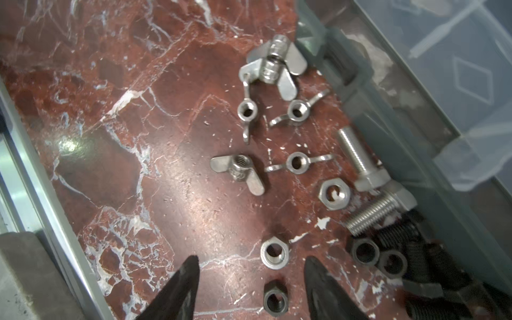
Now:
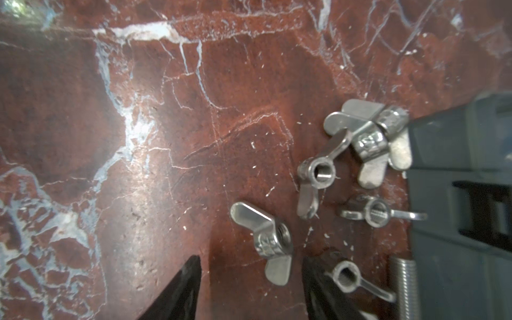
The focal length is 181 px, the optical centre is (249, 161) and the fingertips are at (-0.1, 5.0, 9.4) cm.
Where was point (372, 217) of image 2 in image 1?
[297, 115]
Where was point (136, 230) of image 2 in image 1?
[169, 208]
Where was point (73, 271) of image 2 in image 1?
[151, 245]
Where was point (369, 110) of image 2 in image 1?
[262, 50]
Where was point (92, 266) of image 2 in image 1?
[158, 238]
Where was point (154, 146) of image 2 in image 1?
[155, 158]
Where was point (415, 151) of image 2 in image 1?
[305, 52]
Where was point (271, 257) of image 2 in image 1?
[246, 179]
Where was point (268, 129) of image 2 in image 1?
[210, 107]
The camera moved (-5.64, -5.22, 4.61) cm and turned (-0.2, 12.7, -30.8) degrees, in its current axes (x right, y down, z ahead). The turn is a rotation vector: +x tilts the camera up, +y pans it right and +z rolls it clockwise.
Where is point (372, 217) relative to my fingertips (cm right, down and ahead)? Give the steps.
Match in image 1: (297, 115)
Lens distortion: small
Without the rotation = (297, 115) rotated by (0.2, -12.7, 30.8) degrees = (274, 136)
Disparity in x = 274 - 372 = -98 px
Pixels from centre = 274 - 249 = 25 px
Depth = (focal length * move right - pixels from centre * move ahead) / disparity = (181 * (-5.64) - 25 * 4.61) / (-98) = (-1020.84 - 115.25) / (-98) = -1136.09 / (-98) = 11.6 cm
Right of the camera ≈ 7.9 cm
Down from the camera ≈ 3.4 cm
From the fingertips = (right, down, depth) - fingertips = (7.9, 3.4, 11.6) - (-0.1, 5.0, 9.4) = (8.0, -1.6, 2.2) cm
Between the fingers? no
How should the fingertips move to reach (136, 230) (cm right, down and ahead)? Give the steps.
Match in image 1: (169, 208)
Lens distortion: small
Without the rotation = (169, 208) rotated by (0.2, -12.7, 30.8) degrees = (101, 148)
Disparity in y = 148 - 230 = -82 px
Pixels from centre = 148 - 161 = -13 px
Depth = (focal length * move down - pixels from centre * move ahead) / disparity = (181 * (-5.22) - (-13) * 4.61) / (-82) = (-944.82 - (-59.93)) / (-82) = -884.89 / (-82) = 10.8 cm
Right of the camera ≈ -6.8 cm
Down from the camera ≈ 3.9 cm
From the fingertips = (right, down, depth) - fingertips = (-6.8, 3.9, 10.8) - (-0.1, 5.0, 9.4) = (-6.7, -1.1, 1.4) cm
Between the fingers? no
